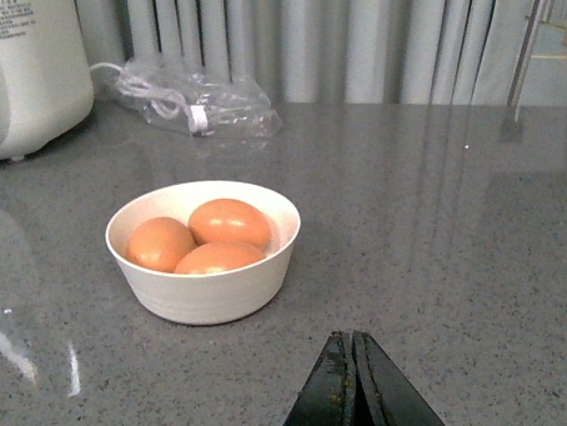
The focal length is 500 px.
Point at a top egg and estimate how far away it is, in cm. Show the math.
Position in the image: (227, 221)
Opposite edges: (189, 218), (272, 227)
Span in pixels = √((272 − 189)² + (227 − 218)²) = 83 px
Real span ≈ 5.7 cm
Distance = focal length × real span ÷ span in pixels = 500 × 5.7 ÷ 83 = 34.3 cm
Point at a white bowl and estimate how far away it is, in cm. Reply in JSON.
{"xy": [204, 290], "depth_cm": 26.9}
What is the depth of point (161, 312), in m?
0.29
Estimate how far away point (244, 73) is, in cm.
70.8
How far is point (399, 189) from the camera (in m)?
0.47
